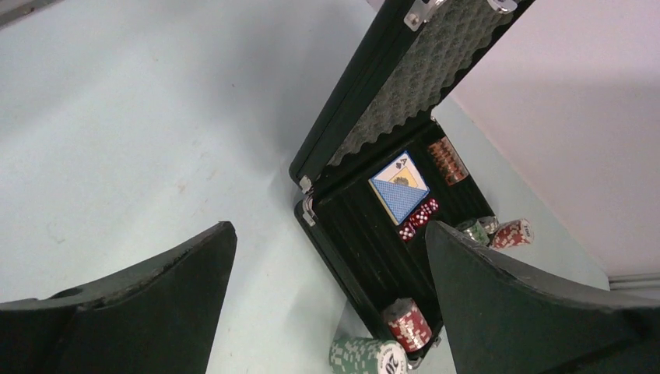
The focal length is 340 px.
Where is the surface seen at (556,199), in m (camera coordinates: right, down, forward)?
(0.509, 0.027, 0.751)

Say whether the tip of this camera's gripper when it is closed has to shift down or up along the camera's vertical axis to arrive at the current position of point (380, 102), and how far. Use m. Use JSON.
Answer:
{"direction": "up", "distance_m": 0.091}

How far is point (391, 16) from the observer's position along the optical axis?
0.189 metres

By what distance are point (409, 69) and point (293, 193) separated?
171mm

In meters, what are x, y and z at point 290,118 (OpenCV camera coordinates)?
(-0.048, -0.080, 0.390)

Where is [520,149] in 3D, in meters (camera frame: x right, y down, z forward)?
(0.389, -0.080, 0.687)

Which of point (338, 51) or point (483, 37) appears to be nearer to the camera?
point (483, 37)

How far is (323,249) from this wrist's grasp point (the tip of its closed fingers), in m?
0.191

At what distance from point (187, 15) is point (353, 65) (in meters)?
0.231

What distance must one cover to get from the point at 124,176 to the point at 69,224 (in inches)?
2.02

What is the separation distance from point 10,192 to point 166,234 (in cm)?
10.2

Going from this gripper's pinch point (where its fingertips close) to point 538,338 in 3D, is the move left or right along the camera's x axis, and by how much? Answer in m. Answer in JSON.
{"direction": "right", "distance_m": 0.044}

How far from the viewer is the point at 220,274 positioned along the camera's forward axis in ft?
0.426

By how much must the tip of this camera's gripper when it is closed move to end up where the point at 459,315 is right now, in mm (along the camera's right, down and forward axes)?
(44, 24, -41)

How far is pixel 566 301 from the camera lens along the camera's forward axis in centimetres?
6.0

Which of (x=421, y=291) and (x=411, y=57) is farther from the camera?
(x=421, y=291)

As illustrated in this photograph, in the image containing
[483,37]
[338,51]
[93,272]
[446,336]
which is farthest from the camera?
[338,51]

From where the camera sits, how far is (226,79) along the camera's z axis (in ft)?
1.163

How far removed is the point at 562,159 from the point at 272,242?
0.634 metres

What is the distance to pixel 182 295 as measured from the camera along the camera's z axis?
9.7 cm

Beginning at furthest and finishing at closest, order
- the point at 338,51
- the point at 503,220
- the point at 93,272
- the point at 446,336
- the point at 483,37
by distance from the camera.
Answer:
1. the point at 503,220
2. the point at 338,51
3. the point at 446,336
4. the point at 483,37
5. the point at 93,272

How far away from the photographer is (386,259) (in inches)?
15.23

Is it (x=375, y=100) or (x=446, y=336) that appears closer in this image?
(x=375, y=100)

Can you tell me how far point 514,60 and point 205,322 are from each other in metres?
0.628

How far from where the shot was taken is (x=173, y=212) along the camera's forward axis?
28.2 cm

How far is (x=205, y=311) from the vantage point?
0.376 feet

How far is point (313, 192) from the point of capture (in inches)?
12.89
